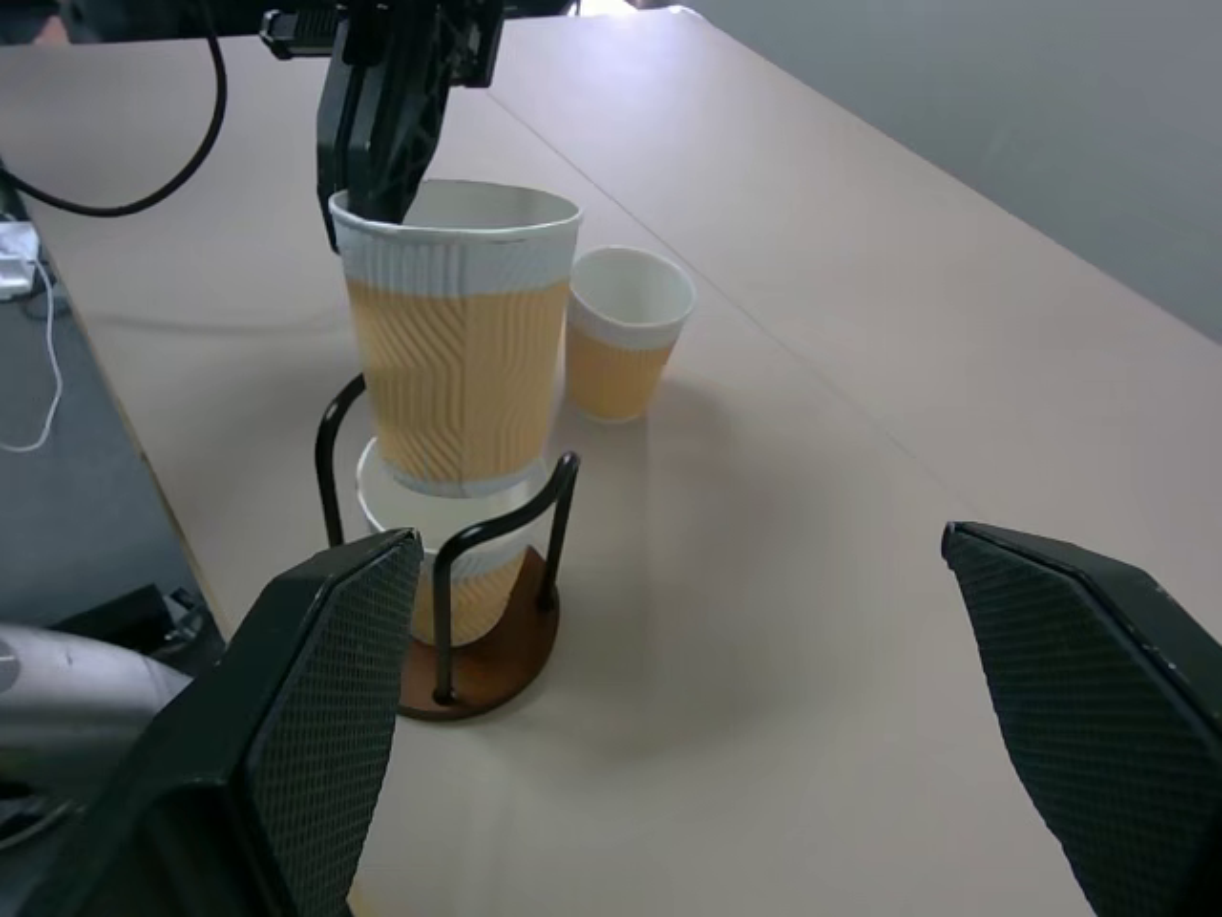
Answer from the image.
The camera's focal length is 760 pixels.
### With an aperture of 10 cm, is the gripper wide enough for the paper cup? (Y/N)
Y

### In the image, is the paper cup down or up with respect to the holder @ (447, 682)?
Up

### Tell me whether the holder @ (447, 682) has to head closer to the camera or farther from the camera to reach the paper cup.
Closer

